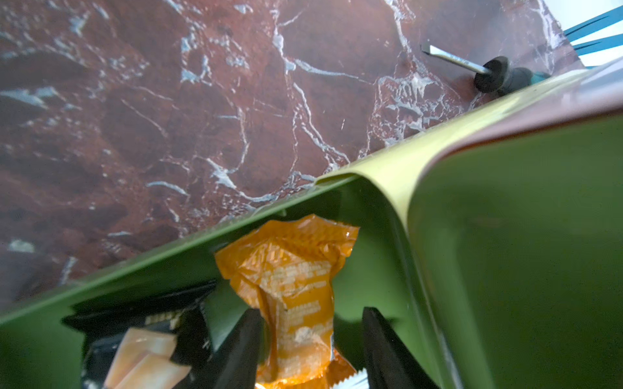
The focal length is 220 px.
Prompt: Is the black packet at (172, 312)'s pixel column index in the image lower than the orange packet at (280, 266)'s?
Response: yes

Prompt: Sweeping the gripper from the image's right edge toward its left edge, which object does it meet first, the black packet at (172, 312) or the orange packet at (280, 266)?
Response: the orange packet

